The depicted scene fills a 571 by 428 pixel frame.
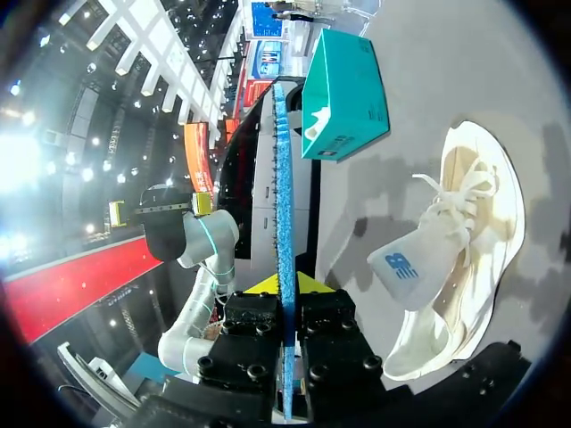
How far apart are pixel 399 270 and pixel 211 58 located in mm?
8709

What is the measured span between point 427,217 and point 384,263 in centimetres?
6.5

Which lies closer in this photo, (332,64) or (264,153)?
(332,64)

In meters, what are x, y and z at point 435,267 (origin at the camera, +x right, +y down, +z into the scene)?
(0.106, 0.046, 0.102)

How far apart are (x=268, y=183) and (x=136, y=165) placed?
408.8 centimetres

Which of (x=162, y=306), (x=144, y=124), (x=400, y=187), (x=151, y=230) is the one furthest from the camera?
(x=162, y=306)

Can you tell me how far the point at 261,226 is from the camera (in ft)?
8.673

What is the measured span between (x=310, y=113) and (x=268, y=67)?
21.725 ft

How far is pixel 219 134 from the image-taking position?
5.850 m

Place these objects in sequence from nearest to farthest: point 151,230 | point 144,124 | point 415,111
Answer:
point 151,230
point 415,111
point 144,124

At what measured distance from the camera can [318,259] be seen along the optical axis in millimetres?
933

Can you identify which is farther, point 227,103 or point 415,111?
point 227,103

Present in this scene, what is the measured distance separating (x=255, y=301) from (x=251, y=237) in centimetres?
271.5

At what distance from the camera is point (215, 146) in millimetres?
5799

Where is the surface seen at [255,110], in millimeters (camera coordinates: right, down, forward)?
(-512, -1434, 2559)

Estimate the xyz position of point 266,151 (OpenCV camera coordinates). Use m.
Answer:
(-0.328, -0.765, 2.574)

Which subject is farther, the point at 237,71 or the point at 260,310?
the point at 237,71

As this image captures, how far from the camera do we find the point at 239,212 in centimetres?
266.7

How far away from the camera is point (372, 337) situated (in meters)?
0.340

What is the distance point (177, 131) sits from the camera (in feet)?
17.164

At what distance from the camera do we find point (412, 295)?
0.102 m

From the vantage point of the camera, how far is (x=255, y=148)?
8.549 feet

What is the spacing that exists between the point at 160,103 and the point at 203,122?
1.776m
